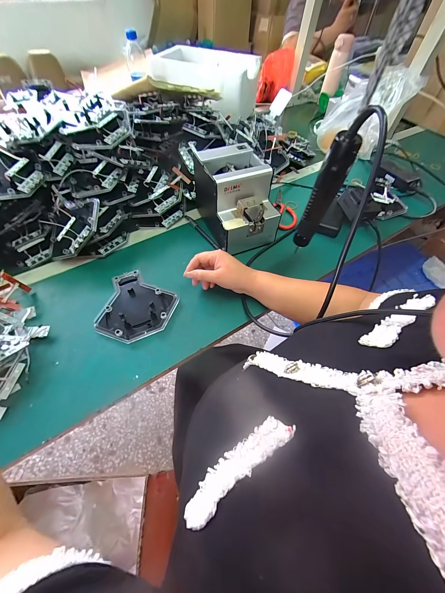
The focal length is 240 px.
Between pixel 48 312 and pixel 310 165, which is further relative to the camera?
pixel 310 165

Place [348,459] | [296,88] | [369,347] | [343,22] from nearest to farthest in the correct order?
[348,459] < [369,347] < [296,88] < [343,22]

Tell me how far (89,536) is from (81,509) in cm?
5.9

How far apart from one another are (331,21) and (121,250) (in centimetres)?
249.5

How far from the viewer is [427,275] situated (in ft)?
3.61

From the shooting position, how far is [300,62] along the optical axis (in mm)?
1181

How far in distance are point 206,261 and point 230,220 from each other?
0.338 feet

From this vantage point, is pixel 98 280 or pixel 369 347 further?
pixel 98 280

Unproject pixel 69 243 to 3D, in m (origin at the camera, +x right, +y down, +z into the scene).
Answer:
(-0.319, -0.110, 0.499)

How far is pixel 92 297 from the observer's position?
0.47m

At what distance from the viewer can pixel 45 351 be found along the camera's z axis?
0.41m

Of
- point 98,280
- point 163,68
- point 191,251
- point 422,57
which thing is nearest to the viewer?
point 98,280

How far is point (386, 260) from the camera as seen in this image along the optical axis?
1.05 m

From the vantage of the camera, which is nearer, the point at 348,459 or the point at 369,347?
the point at 348,459

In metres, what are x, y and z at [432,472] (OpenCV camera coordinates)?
(0.090, 0.076, 0.103)

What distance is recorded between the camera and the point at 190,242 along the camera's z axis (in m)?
0.57

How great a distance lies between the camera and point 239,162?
52.9cm

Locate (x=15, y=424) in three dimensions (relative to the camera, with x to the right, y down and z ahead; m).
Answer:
(-0.300, 0.185, 0.347)

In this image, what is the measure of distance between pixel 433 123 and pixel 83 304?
1648 millimetres

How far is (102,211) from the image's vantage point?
516mm

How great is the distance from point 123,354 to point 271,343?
0.95m

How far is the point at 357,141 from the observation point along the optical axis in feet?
1.04

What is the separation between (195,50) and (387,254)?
1.14 metres
